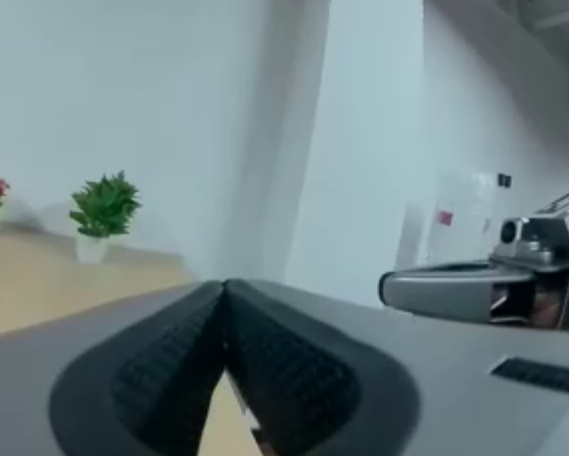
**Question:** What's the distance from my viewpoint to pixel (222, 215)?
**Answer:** about 5.9 ft

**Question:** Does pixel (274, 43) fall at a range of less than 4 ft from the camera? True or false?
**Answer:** false

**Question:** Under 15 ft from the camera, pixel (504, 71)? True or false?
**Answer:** true

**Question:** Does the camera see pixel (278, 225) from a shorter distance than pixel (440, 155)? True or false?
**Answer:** true

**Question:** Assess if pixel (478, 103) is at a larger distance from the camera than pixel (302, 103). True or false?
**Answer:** true

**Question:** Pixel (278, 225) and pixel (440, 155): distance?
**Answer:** about 5.3 ft

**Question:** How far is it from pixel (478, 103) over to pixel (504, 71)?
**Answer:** about 2.3 ft

